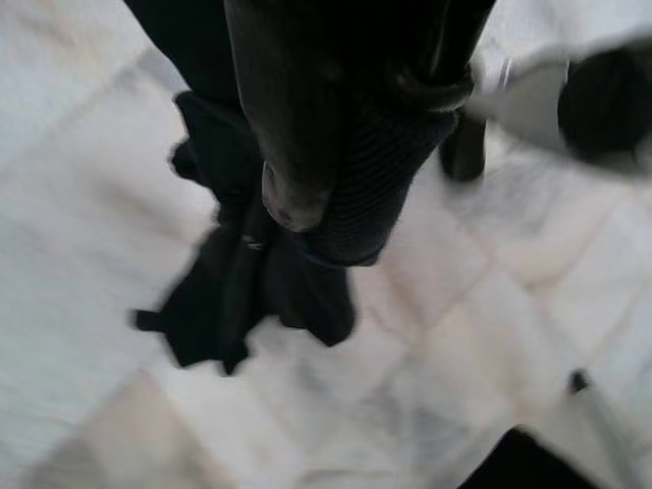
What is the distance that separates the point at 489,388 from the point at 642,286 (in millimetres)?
334

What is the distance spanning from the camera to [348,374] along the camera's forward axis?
629 millimetres

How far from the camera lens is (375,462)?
0.650m

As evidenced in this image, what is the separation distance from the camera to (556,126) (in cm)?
36.9

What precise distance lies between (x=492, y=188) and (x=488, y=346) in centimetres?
25.9

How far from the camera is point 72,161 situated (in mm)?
539

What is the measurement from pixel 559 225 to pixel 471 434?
15.05 inches

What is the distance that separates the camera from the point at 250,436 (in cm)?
61.2

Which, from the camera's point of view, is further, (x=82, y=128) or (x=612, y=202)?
(x=612, y=202)

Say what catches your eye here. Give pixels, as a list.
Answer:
- crumpled black cloth [245, 284]

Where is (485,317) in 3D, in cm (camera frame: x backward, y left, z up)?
(-65.8, -26.4, -11.3)

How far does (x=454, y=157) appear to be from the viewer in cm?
61.4

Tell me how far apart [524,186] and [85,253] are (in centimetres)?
67.5

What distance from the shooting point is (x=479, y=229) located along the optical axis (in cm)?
65.2

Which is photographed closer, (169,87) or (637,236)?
(169,87)

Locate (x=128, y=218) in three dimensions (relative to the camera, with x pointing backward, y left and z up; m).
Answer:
(-0.556, 0.268, 0.041)

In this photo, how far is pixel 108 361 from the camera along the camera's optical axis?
0.567 m
